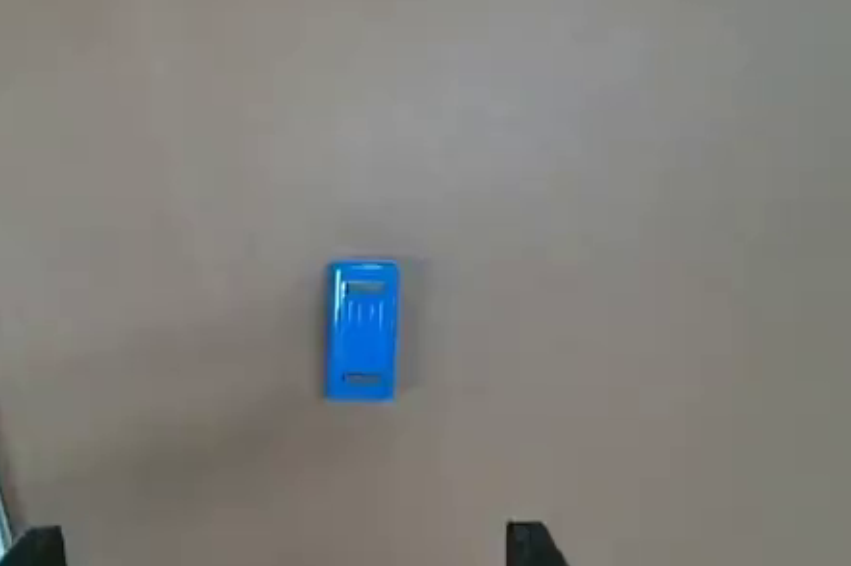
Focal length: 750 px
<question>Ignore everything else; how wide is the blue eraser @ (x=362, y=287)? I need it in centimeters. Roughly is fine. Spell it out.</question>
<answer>five centimetres</answer>
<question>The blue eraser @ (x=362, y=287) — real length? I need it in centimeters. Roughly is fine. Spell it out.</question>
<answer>eleven centimetres</answer>
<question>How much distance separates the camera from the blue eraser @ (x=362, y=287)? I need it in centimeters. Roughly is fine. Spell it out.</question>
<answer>fifty-eight centimetres</answer>
